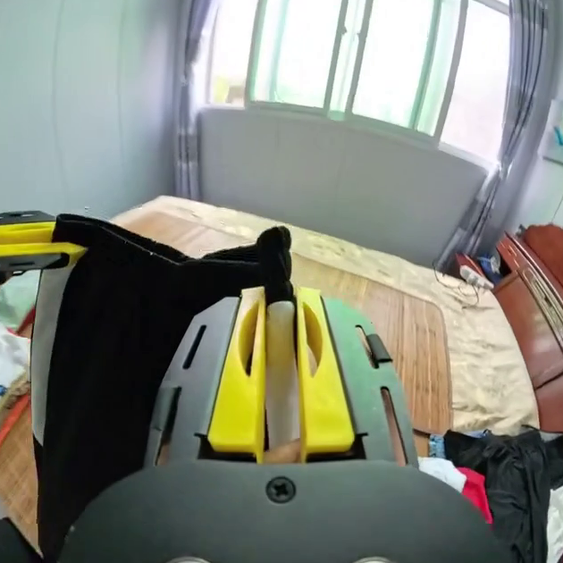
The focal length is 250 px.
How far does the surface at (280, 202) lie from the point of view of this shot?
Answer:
around 2223 millimeters
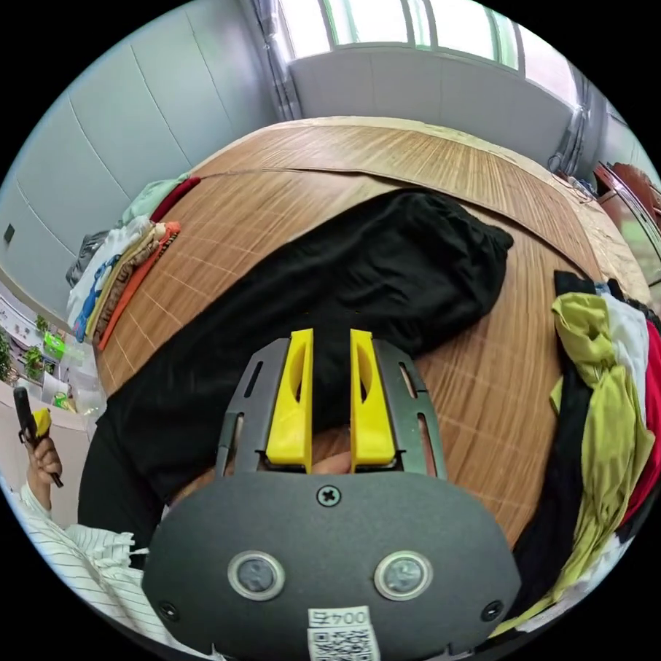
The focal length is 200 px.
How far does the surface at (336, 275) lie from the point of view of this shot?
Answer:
around 290 millimeters
